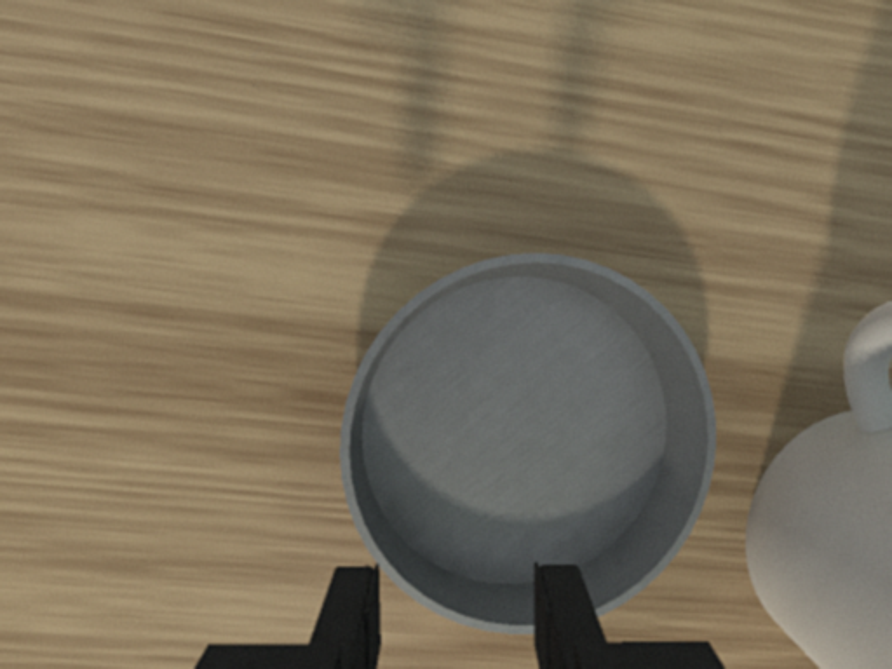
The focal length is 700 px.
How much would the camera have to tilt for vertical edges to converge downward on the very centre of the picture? roughly 9°
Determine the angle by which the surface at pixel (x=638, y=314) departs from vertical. roughly 11°
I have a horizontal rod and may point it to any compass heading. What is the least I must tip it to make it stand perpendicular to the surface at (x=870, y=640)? roughly 3°
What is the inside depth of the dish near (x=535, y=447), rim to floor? roughly 17 millimetres
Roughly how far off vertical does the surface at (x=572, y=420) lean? roughly 90°
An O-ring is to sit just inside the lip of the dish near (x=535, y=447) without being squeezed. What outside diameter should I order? roughly 88 millimetres
